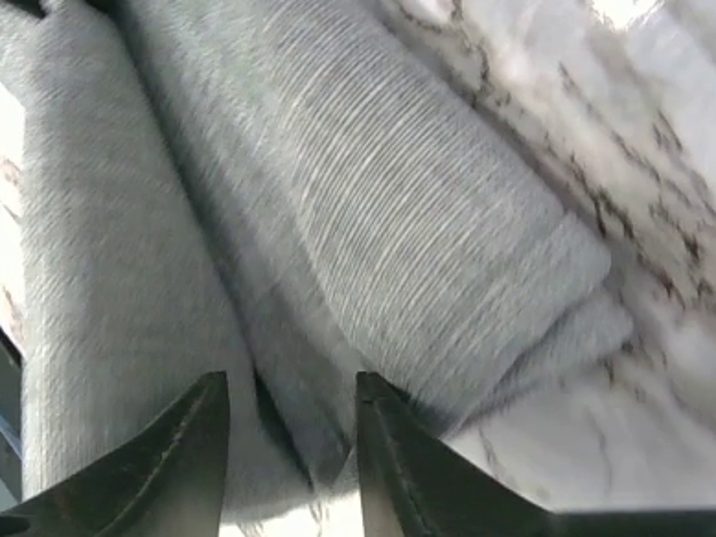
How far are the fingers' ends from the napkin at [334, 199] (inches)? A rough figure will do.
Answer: 2 inches
